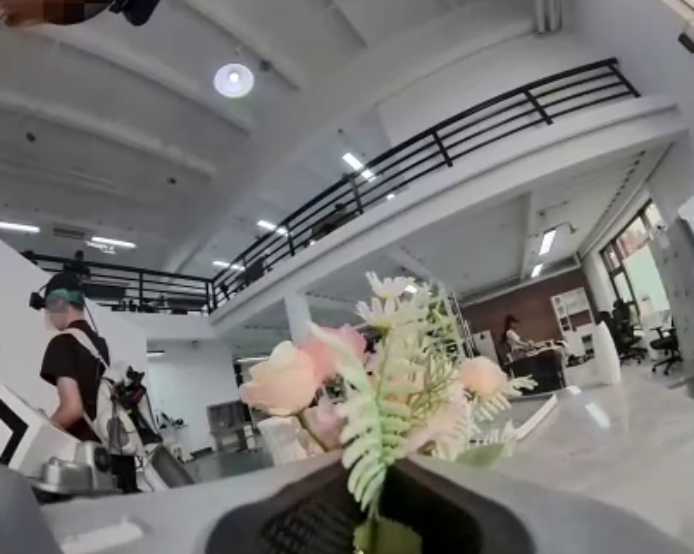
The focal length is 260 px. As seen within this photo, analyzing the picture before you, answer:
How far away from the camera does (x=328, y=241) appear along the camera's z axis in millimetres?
3538

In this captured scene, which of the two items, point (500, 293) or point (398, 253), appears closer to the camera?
point (398, 253)

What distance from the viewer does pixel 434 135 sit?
10.432ft

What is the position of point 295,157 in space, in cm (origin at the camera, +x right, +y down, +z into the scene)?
(-97.3, -224.4, 478.7)

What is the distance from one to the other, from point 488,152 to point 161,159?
6.357m

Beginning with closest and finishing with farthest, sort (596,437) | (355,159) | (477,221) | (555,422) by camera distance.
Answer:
(596,437)
(555,422)
(477,221)
(355,159)

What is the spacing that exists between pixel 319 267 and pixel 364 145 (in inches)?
157.32

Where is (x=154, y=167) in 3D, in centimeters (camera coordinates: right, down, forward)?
(-439.3, -262.8, 526.3)

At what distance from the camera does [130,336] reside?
277.2 centimetres

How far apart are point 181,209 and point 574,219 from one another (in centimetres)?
896.8

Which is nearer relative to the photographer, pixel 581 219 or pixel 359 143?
pixel 581 219

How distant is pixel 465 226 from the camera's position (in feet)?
11.845

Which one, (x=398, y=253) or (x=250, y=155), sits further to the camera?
(x=250, y=155)

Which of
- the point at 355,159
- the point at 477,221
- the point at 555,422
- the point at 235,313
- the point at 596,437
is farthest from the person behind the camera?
the point at 355,159

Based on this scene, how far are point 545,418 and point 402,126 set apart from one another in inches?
161.47

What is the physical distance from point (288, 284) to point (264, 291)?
579 millimetres

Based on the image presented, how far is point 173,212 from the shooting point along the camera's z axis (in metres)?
6.563

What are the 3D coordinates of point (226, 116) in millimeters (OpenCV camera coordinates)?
(-2493, -3374, 4939)

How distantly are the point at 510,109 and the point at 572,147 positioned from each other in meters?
0.999

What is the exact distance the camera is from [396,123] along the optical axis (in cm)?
372.7

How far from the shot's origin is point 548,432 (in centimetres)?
44.6

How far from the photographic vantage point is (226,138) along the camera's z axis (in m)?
5.482

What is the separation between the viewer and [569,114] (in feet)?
7.510
